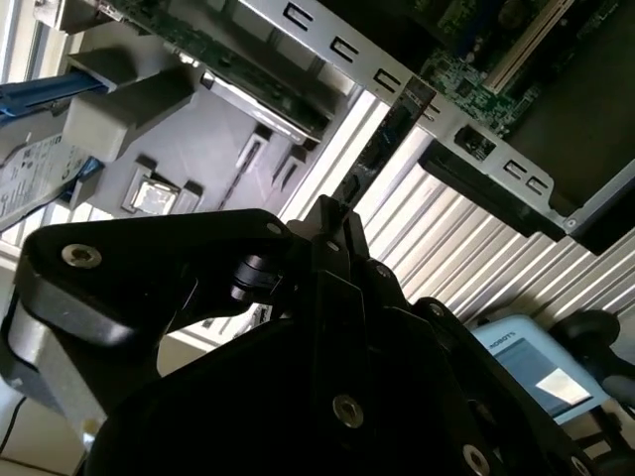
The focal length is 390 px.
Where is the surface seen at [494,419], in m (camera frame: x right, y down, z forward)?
(0.042, 0.043, 0.092)

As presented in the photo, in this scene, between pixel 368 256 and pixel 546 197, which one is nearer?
pixel 368 256

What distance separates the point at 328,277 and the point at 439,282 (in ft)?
1.170

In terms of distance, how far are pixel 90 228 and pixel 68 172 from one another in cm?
28.9

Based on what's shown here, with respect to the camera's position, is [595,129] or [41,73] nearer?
[595,129]

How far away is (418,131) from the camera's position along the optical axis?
1.132 ft

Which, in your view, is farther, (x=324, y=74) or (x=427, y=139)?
(x=427, y=139)

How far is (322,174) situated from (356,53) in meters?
0.207

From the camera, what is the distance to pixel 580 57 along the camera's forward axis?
0.973ft

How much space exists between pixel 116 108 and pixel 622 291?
1.698 feet

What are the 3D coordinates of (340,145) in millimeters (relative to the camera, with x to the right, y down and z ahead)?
(22, -82, 351)

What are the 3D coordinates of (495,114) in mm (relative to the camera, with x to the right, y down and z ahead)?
(150, -103, 327)

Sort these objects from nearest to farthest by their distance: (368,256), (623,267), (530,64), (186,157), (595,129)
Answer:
(368,256) → (595,129) → (530,64) → (186,157) → (623,267)

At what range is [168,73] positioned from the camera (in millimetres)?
316

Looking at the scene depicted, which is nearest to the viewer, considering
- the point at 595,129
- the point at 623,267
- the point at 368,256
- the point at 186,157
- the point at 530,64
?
the point at 368,256

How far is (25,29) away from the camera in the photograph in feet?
1.012

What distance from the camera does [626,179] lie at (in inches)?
7.61

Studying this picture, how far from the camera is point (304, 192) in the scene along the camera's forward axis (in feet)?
1.233

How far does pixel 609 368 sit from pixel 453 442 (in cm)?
47.9

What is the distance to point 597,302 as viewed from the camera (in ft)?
1.452

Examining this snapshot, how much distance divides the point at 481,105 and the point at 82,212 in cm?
38.6

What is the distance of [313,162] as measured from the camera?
1.172 feet

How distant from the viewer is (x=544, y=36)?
0.943 ft
